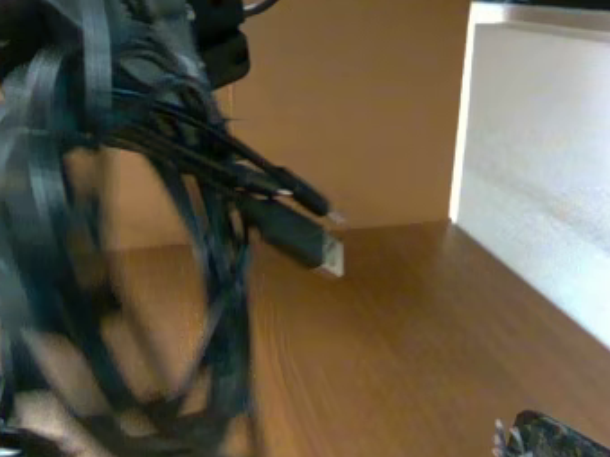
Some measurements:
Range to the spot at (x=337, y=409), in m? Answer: 0.664 metres
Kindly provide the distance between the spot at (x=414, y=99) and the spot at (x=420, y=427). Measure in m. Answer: 0.606 metres
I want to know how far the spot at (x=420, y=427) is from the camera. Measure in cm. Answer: 64.4 centimetres
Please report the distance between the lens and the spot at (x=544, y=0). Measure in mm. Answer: 987 millimetres
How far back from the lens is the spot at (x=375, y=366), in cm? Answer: 74.0 centimetres
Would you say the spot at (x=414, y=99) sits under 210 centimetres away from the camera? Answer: yes
